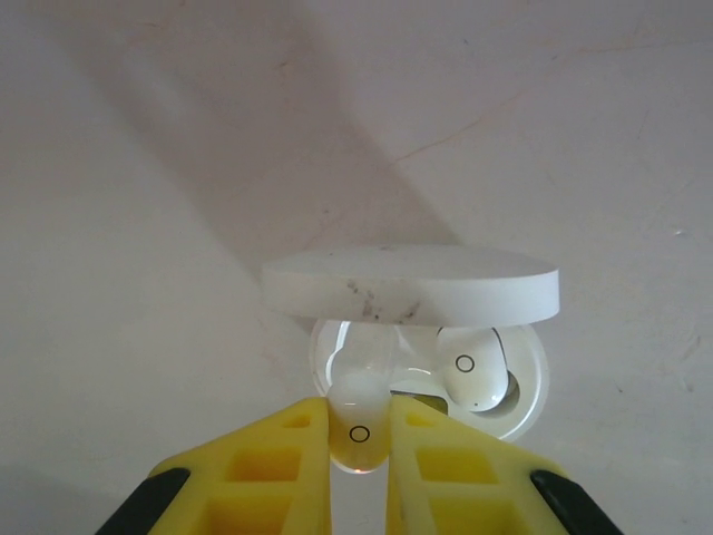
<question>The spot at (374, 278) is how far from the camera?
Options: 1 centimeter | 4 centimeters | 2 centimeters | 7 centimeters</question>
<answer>7 centimeters</answer>
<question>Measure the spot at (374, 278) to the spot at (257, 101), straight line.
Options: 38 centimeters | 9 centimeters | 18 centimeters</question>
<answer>9 centimeters</answer>
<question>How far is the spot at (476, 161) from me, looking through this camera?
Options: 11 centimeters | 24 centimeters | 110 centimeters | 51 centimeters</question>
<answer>11 centimeters</answer>
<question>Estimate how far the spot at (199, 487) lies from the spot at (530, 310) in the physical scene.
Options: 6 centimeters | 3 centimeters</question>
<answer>6 centimeters</answer>
